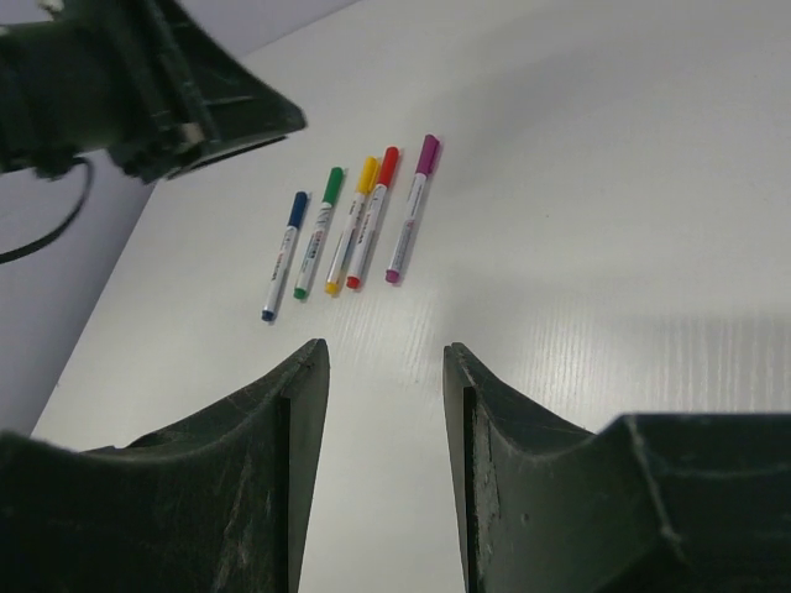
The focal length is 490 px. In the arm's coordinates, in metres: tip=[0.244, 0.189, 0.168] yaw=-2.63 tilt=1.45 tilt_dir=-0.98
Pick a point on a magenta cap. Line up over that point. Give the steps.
Magenta cap: at (429, 153)
Spot straight below the gripper: (561, 452)
Gap right in the image ≈ -0.070 m
Gap up in the image ≈ 0.257 m
Image right, in the arm's axes = (cos(yaw), sin(yaw)) = (cos(-2.63), sin(-2.63)) = (-0.872, -0.490)
Image up, in the arm's axes = (-sin(yaw), cos(yaw)) = (0.490, -0.872)
Move = gap right × image right + gap up × image up = -0.070 × (-0.872, -0.490) + 0.257 × (0.490, -0.872) = (0.187, -0.190) m
Target = tip + move = (0.244, 0.189) + (0.187, -0.190) = (0.431, -0.001) m
Distance to move = √(0.187² + (-0.190)²) = 0.267 m
Lined up already (within 0.02 m)? 0.267 ≥ 0.02, so no
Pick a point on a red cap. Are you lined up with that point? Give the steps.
Red cap: at (391, 155)
Spot straight below the gripper: (561, 452)
Gap right in the image ≈ -0.109 m
Gap up in the image ≈ 0.277 m
Image right, in the arm's axes = (cos(yaw), sin(yaw)) = (cos(-2.63), sin(-2.63)) = (-0.872, -0.490)
Image up, in the arm's axes = (-sin(yaw), cos(yaw)) = (0.490, -0.872)
Move = gap right × image right + gap up × image up = -0.109 × (-0.872, -0.490) + 0.277 × (0.490, -0.872) = (0.231, -0.188) m
Target = tip + move = (0.244, 0.189) + (0.231, -0.188) = (0.475, 0.001) m
Distance to move = √(0.231² + (-0.188)²) = 0.298 m
Lined up (within 0.02 m)? 0.298 ≥ 0.02, so no
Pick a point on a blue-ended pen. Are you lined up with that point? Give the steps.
Blue-ended pen: at (300, 203)
Spot straight below the gripper: (561, 452)
Gap right in the image ≈ -0.221 m
Gap up in the image ≈ 0.272 m
Image right, in the arm's axes = (cos(yaw), sin(yaw)) = (cos(-2.63), sin(-2.63)) = (-0.872, -0.490)
Image up, in the arm's axes = (-sin(yaw), cos(yaw)) = (0.490, -0.872)
Move = gap right × image right + gap up × image up = -0.221 × (-0.872, -0.490) + 0.272 × (0.490, -0.872) = (0.326, -0.129) m
Target = tip + move = (0.244, 0.189) + (0.326, -0.129) = (0.570, 0.060) m
Distance to move = √(0.326² + (-0.129)²) = 0.351 m
Lined up (within 0.02 m)? 0.351 ≥ 0.02, so no
